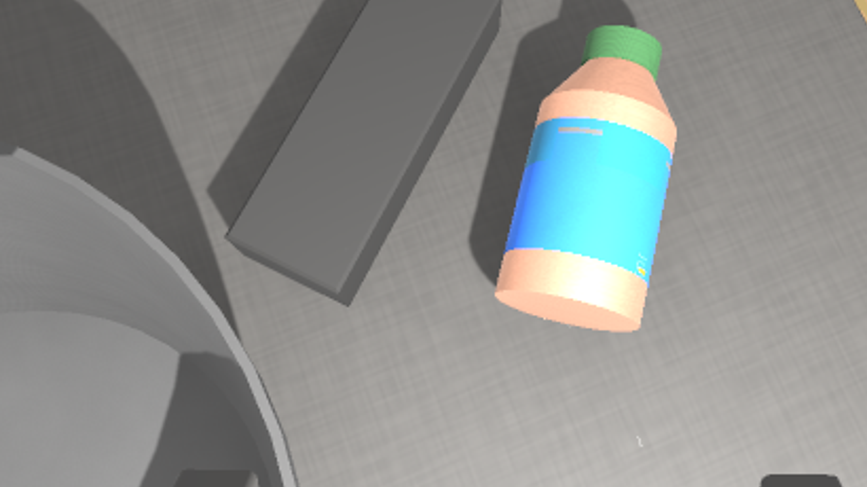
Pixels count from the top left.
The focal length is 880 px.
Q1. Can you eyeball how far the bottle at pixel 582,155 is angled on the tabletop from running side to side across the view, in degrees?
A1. 75 deg

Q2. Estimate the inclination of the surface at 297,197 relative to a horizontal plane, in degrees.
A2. 0 deg

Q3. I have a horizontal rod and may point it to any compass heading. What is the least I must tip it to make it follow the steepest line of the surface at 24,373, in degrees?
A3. 0 deg

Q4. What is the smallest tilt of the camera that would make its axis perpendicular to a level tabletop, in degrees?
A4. 13 deg

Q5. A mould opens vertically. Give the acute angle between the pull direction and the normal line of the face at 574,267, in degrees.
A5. 6 deg

